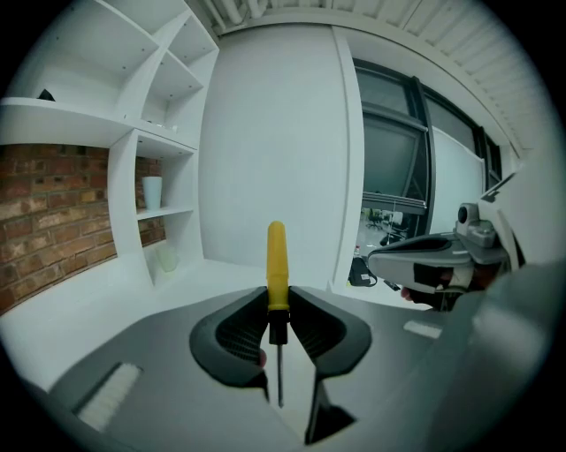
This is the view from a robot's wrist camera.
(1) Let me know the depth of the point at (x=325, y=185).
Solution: 0.749 metres
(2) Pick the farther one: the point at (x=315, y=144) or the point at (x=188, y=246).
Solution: The point at (x=315, y=144)
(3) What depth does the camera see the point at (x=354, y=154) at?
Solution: 0.686 metres
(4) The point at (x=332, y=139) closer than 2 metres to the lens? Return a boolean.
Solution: True
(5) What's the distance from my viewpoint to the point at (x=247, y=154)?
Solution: 0.758 metres
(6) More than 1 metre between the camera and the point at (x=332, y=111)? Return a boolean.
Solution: False
